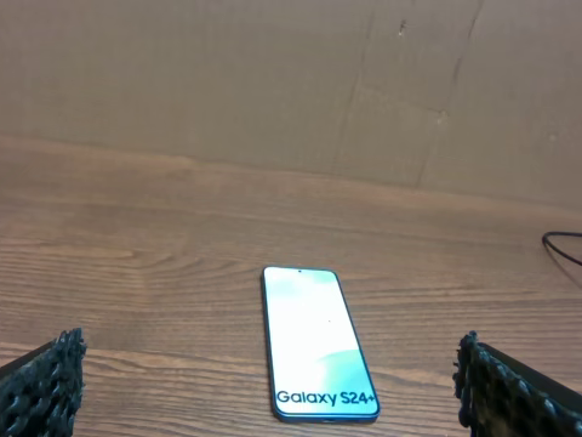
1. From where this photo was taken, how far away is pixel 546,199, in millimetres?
~703 millimetres
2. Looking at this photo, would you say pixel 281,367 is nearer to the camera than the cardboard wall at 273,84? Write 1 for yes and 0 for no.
1
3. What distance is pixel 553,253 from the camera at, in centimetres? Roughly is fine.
~55 centimetres
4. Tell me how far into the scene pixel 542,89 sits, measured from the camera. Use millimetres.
~608 millimetres
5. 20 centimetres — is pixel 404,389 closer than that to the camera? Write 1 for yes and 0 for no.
0
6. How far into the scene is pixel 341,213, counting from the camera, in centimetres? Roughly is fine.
~54 centimetres
